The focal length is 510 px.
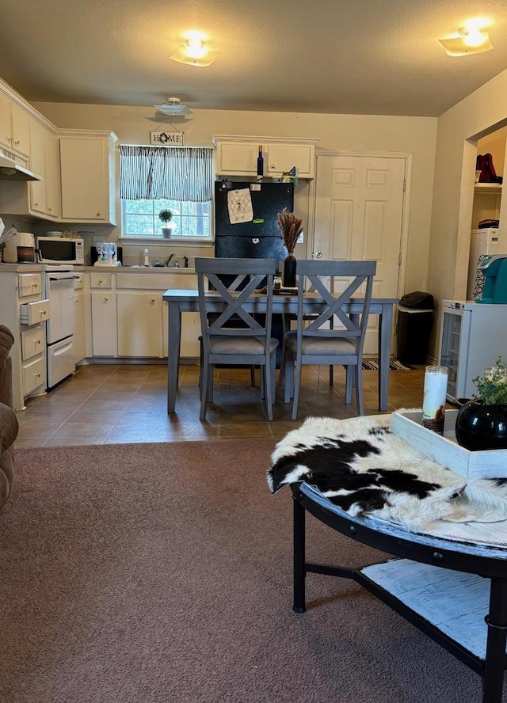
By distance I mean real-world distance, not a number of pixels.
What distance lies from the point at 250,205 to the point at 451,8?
7.48ft

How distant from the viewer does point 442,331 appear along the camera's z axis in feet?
12.8

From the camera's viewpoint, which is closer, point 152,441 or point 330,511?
point 330,511

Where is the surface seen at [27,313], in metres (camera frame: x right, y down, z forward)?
(-1.43, -0.24, 3.23)

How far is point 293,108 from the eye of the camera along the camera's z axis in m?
5.05

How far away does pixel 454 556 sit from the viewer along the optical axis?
2.98ft

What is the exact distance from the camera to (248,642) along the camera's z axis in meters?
1.27

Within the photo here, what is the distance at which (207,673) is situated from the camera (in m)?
1.17

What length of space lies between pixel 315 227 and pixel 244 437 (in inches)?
123

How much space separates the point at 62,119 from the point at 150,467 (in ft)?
13.6

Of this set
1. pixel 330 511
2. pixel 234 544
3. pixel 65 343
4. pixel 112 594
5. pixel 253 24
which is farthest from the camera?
pixel 65 343

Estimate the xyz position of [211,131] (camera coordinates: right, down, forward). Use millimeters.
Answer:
(-425, -2215, 5117)

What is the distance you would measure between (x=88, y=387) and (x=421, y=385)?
268 centimetres

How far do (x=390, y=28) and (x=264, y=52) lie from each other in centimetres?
91

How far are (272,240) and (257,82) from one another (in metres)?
1.35

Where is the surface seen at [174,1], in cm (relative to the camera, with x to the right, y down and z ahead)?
(-47, -207, 302)

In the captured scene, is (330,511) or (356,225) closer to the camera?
(330,511)

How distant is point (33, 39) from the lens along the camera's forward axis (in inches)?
141

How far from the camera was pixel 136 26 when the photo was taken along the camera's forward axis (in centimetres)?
335

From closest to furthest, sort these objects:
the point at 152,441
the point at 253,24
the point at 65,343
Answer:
the point at 152,441 → the point at 253,24 → the point at 65,343

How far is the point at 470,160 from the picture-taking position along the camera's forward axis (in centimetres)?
466

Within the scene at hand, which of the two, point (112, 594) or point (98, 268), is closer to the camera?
point (112, 594)

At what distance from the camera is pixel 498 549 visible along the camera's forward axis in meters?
0.87
